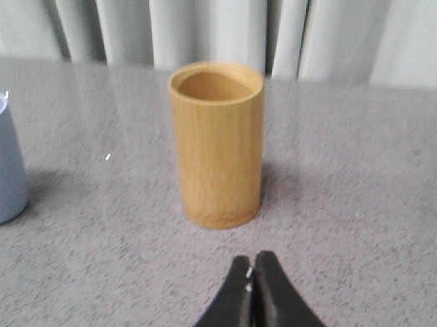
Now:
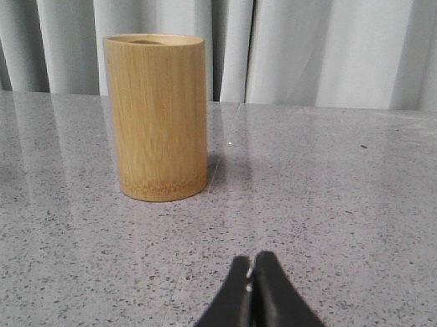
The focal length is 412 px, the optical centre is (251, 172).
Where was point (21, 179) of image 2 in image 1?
[94, 195]
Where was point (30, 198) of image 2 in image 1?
[105, 220]
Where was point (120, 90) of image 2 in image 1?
[183, 141]
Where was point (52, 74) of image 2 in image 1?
[108, 46]
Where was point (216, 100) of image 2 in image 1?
[269, 72]
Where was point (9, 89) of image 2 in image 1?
[69, 57]
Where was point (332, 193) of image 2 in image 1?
[379, 222]
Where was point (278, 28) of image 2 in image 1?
[337, 4]
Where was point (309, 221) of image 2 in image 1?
[354, 262]
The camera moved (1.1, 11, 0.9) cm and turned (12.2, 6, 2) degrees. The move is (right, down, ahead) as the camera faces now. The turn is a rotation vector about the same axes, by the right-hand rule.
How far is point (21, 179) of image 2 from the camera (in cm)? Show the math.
Same point in image 1: (94, 195)
Lens distortion: small
With the camera's turn undone = (94, 195) rotated by (-12.2, -6, -2) degrees = (38, 296)
Disparity in y = 296 − 179 = 117 px
Pixels from centre = 296 − 172 = 124 px
Depth = (focal length × move down − pixels from centre × move ahead) ÷ disparity = (412 × 11 − 124 × 0.9) ÷ 117 = (4532 − 111.6) ÷ 117 = 4420.4 ÷ 117 = 37.8 cm
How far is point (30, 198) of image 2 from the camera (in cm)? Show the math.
Same point in image 1: (105, 220)
Lens distortion: small
With the camera's turn undone = (105, 220) rotated by (-12.2, -6, -2) degrees = (49, 324)
Disparity in y = 324 − 198 = 126 px
Pixels from centre = 324 − 172 = 152 px
Depth = (focal length × move down − pixels from centre × move ahead) ÷ disparity = (412 × 11 − 152 × 0.9) ÷ 126 = (4532 − 136.8) ÷ 126 = 4395.2 ÷ 126 = 34.9 cm
